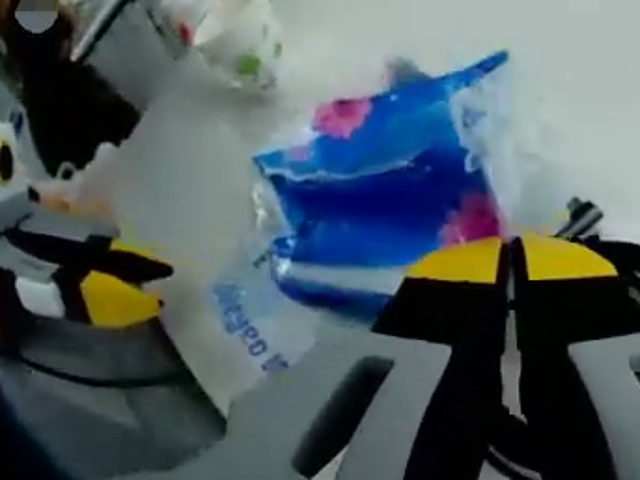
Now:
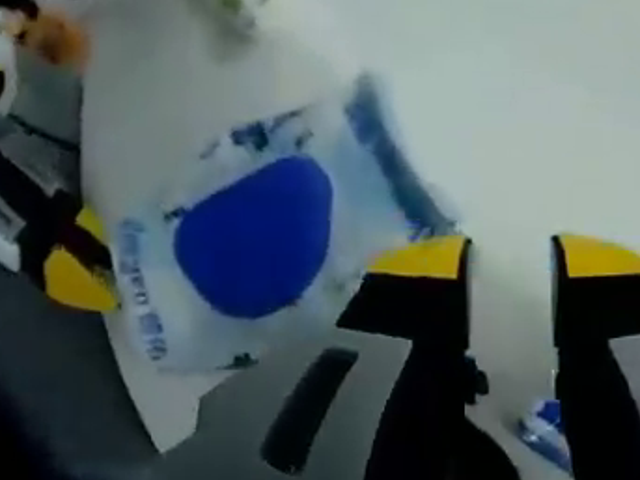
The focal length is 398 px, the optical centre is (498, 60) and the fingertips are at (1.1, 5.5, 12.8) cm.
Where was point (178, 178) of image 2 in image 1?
[251, 228]
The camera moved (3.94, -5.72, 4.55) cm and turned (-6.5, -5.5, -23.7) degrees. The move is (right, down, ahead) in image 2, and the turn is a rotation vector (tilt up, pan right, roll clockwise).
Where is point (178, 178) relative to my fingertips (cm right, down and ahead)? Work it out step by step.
In image 1: (251, 228)
Lens distortion: too large to triangulate
Depth ~ 18.5 cm
Right of the camera ~ -20.7 cm
Down from the camera ~ 7.6 cm
Offset = (right, down, depth) - fingertips = (-20.7, 7.6, 18.5) - (1.1, 5.5, 12.8) = (-21.8, 2.1, 5.7) cm
Between the fingers? no
